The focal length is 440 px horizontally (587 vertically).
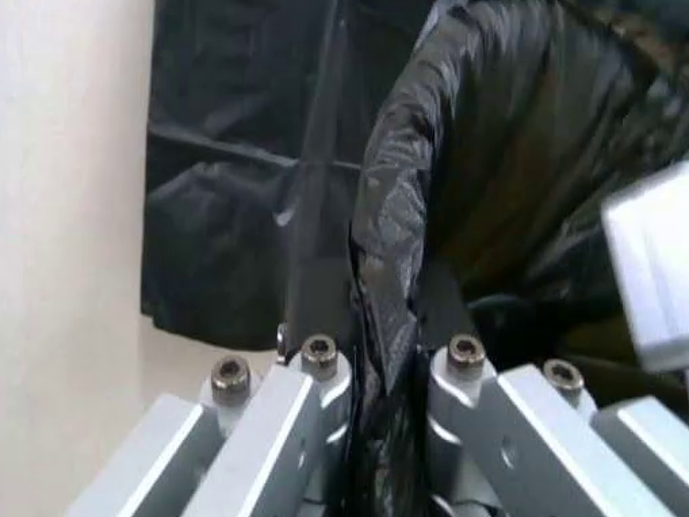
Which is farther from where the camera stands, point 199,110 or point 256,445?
point 199,110

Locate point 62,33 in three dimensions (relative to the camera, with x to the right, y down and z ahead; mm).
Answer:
(-235, -141, 351)

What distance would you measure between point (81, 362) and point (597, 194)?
476mm

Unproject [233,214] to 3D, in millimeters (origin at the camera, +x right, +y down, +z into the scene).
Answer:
(-95, -28, 374)

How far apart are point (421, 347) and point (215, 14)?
0.334 metres

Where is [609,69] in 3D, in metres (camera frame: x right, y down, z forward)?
(0.095, -0.051, 0.158)

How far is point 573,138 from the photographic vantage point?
0.160 m

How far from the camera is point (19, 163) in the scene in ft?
1.201

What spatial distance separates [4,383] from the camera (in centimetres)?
42.0

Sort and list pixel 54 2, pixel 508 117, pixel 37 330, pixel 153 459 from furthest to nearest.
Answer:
pixel 37 330, pixel 54 2, pixel 508 117, pixel 153 459

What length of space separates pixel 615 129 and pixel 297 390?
0.482 feet

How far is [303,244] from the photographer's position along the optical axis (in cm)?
41.8

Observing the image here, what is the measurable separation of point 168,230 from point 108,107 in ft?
0.342

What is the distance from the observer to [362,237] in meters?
0.108

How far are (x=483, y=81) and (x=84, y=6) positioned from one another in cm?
35.5

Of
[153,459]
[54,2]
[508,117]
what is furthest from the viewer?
[54,2]

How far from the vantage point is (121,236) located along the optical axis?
0.425 m

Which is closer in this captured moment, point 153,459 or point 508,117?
point 153,459

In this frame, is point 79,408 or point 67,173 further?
point 79,408

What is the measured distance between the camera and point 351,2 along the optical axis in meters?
0.401

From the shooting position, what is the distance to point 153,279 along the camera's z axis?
0.381 metres

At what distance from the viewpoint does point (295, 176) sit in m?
0.384

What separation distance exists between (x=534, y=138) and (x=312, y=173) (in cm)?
27.4
